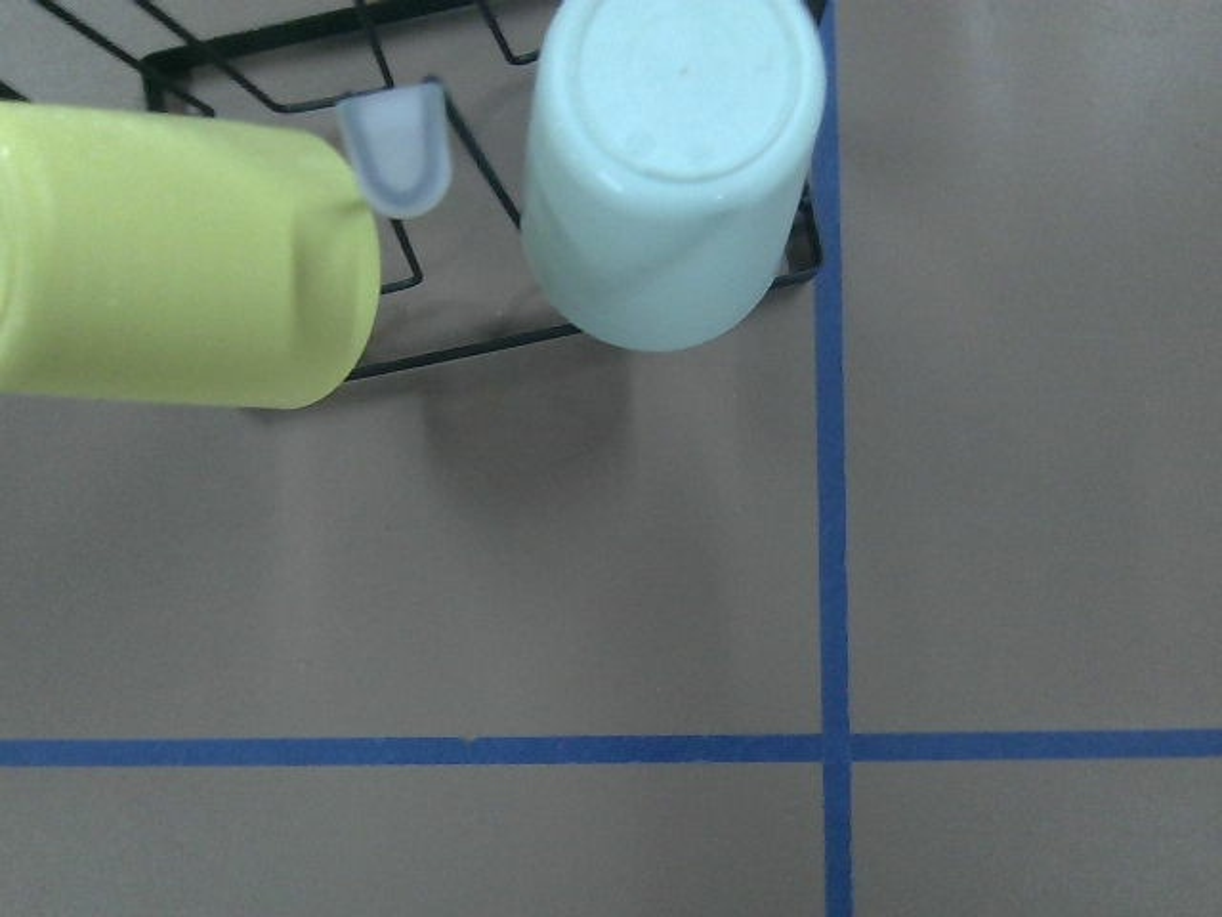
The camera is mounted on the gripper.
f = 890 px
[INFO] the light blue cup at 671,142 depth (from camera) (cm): 17.2
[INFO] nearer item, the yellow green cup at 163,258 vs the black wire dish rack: yellow green cup
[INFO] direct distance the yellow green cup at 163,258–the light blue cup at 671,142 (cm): 10.9
